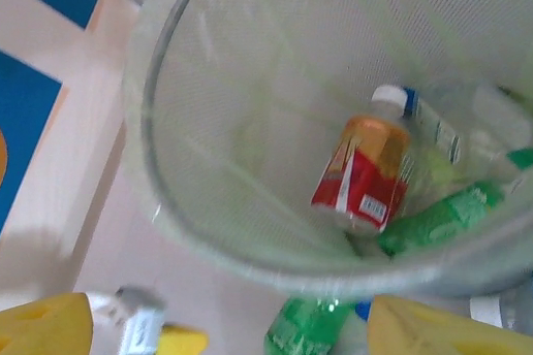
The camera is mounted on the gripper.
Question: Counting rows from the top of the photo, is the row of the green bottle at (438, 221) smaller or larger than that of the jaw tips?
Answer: smaller

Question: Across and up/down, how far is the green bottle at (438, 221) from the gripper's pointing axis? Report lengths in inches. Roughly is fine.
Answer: right: 7 / down: 5

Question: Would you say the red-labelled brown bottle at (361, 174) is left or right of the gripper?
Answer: right

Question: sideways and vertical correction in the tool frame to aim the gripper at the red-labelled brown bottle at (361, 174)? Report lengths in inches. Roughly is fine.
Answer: right: 5 / down: 4

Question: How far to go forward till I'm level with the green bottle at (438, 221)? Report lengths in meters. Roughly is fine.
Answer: 0.23

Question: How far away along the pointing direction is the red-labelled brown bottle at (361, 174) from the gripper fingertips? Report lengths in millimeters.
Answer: 252

